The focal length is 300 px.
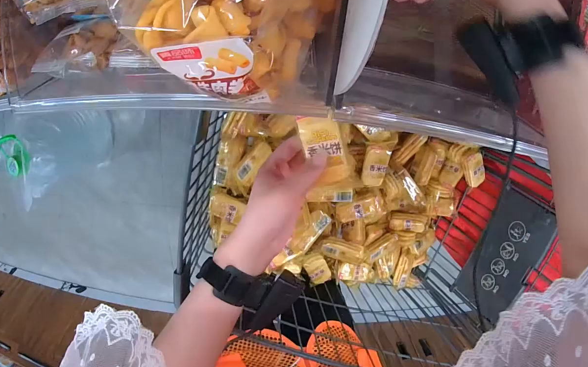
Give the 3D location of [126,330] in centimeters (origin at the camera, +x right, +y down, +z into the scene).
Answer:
(-13.7, 11.9, 19.7)

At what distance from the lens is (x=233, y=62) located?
142 millimetres

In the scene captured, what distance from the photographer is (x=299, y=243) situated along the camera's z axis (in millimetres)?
489

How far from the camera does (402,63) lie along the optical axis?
14.77 inches

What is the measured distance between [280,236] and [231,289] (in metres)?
0.07

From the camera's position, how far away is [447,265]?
0.62 m

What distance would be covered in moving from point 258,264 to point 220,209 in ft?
0.74

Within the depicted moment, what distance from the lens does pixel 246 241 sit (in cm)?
27.9

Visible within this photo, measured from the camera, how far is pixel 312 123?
0.920 feet

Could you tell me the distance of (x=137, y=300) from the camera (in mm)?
1317

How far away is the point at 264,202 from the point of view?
0.927ft

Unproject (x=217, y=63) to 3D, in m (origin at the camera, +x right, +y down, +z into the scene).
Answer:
(-0.039, -0.062, 0.142)

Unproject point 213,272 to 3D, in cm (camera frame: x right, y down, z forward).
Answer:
(-7.6, 8.4, 27.0)

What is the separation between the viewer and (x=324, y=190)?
47.3 centimetres
